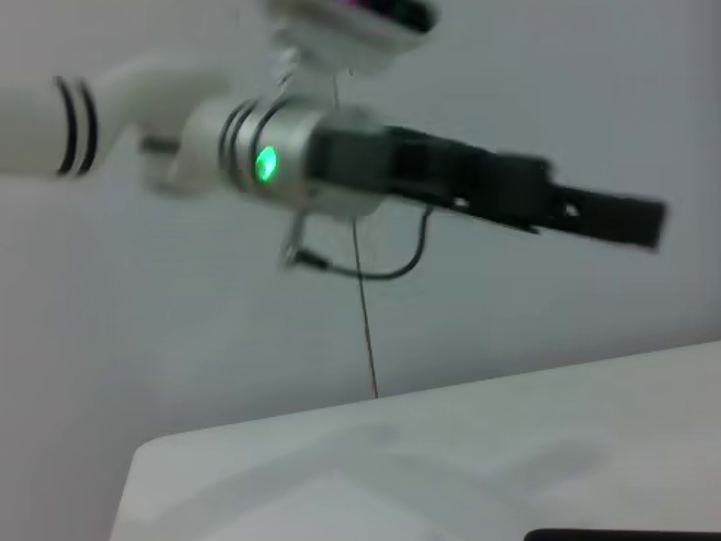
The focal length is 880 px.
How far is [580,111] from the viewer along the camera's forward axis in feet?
2.675

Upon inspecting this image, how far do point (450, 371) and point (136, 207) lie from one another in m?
0.333

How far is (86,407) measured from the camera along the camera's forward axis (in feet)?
2.659

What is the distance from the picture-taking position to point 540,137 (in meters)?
0.816

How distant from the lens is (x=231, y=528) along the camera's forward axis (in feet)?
2.005

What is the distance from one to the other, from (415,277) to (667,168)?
10.08 inches

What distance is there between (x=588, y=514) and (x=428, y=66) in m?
0.407

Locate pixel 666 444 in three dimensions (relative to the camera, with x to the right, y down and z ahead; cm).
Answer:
(23.2, 13.2, 67.9)

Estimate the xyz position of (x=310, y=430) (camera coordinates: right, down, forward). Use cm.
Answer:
(-4.5, 14.2, 77.8)

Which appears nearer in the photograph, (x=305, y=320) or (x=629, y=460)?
(x=629, y=460)

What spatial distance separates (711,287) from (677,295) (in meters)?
0.033

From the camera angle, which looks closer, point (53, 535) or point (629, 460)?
point (629, 460)

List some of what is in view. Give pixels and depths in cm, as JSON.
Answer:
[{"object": "table", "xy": [450, 477], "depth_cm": 65.7}]

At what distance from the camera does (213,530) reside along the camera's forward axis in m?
0.611

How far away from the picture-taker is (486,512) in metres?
0.601

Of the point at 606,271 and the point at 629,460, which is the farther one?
the point at 606,271

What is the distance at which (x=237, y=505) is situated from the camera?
647 mm

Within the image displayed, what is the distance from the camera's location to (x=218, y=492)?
673 mm
